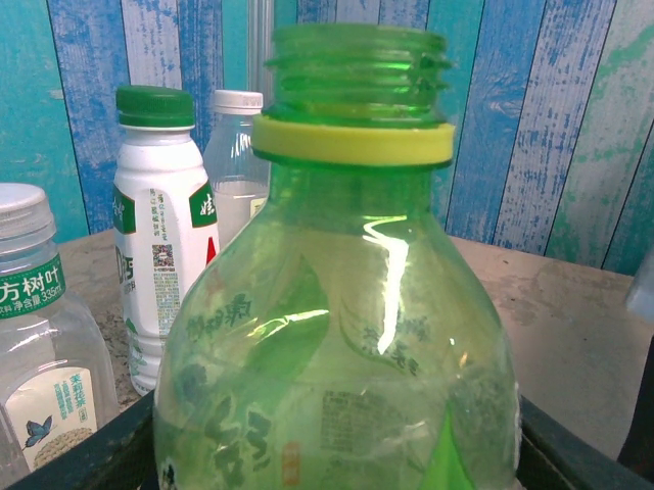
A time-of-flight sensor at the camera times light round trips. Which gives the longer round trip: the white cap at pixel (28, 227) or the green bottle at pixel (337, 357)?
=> the white cap
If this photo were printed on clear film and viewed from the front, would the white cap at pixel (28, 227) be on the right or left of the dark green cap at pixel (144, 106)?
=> left
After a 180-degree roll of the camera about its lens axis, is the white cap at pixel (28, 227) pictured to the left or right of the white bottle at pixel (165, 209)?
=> right
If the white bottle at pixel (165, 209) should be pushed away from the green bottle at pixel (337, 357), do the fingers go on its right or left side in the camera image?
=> right
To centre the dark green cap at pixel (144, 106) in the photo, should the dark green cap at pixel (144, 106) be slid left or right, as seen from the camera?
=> right
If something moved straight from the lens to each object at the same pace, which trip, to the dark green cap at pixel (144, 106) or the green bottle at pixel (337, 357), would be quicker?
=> the green bottle
